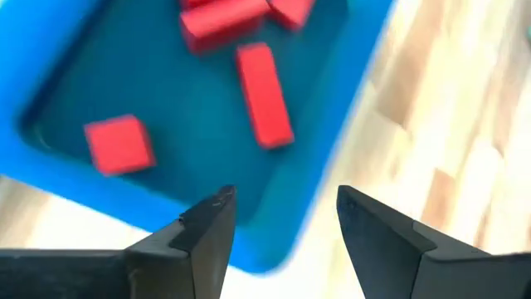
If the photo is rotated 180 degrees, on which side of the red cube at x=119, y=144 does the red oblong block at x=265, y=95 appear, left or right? left
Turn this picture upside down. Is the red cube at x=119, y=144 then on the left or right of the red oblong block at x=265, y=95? right
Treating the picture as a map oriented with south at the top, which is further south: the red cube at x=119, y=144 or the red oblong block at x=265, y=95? the red oblong block
